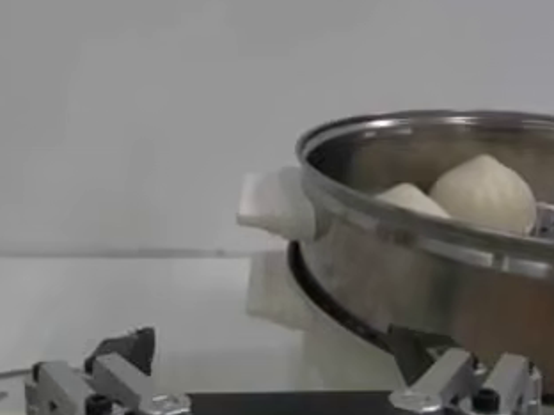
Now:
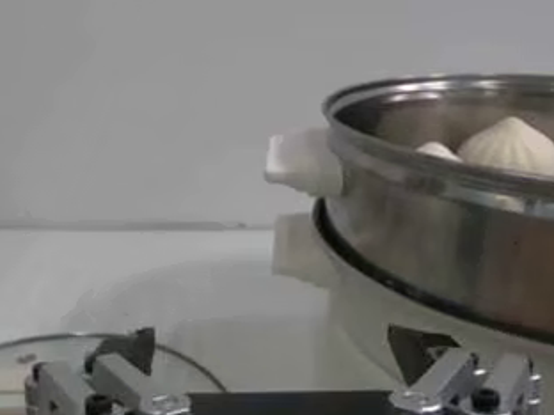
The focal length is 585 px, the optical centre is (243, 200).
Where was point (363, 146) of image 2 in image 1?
[334, 192]
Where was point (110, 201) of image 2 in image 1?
[88, 228]
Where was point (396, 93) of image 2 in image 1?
[372, 129]
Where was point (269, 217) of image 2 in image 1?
[246, 247]
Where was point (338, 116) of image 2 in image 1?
[311, 157]
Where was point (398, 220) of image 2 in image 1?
[370, 268]
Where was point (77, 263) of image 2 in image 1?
[52, 292]
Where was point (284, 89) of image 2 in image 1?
[263, 118]
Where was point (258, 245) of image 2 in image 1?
[234, 279]
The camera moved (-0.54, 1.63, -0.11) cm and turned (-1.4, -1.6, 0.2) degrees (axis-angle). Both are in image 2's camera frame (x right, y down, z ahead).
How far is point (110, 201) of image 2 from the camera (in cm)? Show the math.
Same point in image 1: (88, 228)
Lens distortion: small
Corrected for the turn = (88, 228) rotated by (1.4, 1.6, -0.2) degrees = (106, 214)
Disparity in y = 214 − 201 = 13 px
Pixels from centre = 214 − 200 = 14 px
Depth = (focal length × move down − pixels from centre × move ahead) / disparity = (585 × 1.63 − 14 × (-0.11)) / 13 = (953.55 − (-1.54)) / 13 = 955.09 / 13 = 73.5 cm
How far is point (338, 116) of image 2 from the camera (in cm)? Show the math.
Same point in image 1: (311, 157)
Lens distortion: small
Corrected for the turn = (311, 157) rotated by (1.4, 1.6, -0.2) degrees = (328, 142)
Disparity in y = 142 − 116 = 26 px
Pixels from centre = 142 − 200 = -58 px
Depth = (focal length × move down − pixels from centre × move ahead) / disparity = (585 × 1.63 − (-58) × (-0.11)) / 26 = (953.55 − 6.38) / 26 = 947.17 / 26 = 36.4 cm
